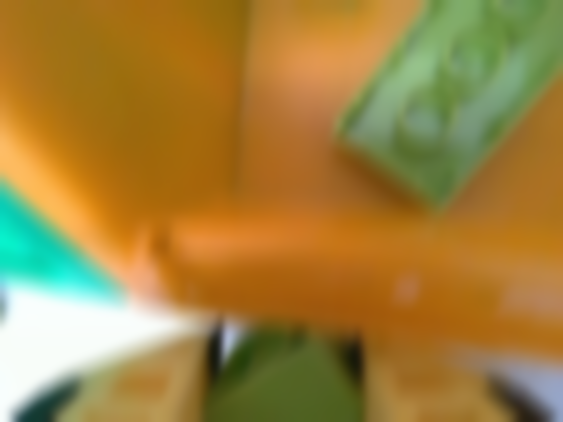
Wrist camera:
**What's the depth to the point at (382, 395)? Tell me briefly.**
About 63 mm from the camera.

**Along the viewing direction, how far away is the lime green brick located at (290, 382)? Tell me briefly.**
Looks like 72 mm.

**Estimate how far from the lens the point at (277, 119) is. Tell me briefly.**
Close to 100 mm.

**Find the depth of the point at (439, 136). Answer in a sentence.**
It's about 84 mm away.

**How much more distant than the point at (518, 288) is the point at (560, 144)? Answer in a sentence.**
Depth difference is 35 mm.

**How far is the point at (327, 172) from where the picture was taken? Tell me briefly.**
98 mm from the camera.

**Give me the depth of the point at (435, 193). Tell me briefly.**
89 mm or so.

